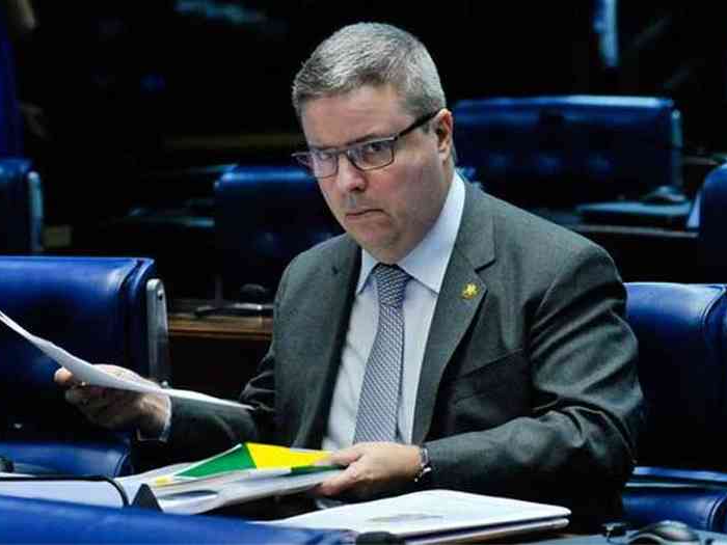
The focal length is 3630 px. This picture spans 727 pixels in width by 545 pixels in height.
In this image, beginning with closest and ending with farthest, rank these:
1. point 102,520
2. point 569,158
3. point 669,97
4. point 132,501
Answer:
point 102,520
point 132,501
point 569,158
point 669,97

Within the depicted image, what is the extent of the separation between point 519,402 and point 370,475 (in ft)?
2.26

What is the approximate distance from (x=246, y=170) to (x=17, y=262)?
14.0 feet

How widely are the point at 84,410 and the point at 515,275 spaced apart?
749mm

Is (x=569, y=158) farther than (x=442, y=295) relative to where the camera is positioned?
Yes

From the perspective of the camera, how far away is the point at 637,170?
13.4 metres

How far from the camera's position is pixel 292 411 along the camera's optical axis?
246 inches

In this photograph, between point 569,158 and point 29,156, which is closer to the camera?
point 569,158

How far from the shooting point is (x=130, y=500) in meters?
4.86

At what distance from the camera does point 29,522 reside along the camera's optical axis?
3.30 metres

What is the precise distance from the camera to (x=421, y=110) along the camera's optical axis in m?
5.93

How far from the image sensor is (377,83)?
5828 mm

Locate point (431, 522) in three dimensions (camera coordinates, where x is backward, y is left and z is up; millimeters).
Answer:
(-4422, -83, -305)

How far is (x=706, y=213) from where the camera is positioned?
986cm

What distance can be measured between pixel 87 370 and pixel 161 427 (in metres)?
0.74

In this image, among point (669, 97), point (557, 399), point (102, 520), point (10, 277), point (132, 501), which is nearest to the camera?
point (102, 520)

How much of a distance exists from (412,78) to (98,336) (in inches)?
49.4

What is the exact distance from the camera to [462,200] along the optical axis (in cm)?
620

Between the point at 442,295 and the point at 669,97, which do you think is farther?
the point at 669,97

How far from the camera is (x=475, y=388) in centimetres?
580

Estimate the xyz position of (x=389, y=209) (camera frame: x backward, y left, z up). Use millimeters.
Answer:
(-5914, -43, 103)

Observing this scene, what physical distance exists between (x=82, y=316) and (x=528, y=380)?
142 centimetres

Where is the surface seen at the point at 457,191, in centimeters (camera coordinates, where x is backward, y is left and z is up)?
(-620, -16, 14)
